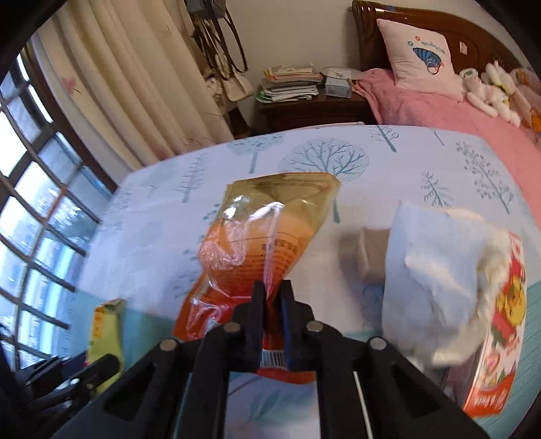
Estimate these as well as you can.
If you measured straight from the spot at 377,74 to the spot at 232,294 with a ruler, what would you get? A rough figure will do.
about 96 centimeters

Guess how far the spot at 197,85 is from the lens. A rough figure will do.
about 48 centimeters

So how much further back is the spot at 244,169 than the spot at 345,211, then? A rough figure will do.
about 6 centimeters

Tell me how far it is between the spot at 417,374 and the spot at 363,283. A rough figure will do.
about 9 centimeters

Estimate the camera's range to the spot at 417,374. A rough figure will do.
about 4 centimeters

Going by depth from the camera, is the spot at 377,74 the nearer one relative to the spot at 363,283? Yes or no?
no

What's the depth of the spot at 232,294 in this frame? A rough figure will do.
about 12 centimeters

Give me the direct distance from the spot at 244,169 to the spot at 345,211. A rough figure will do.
about 12 centimeters

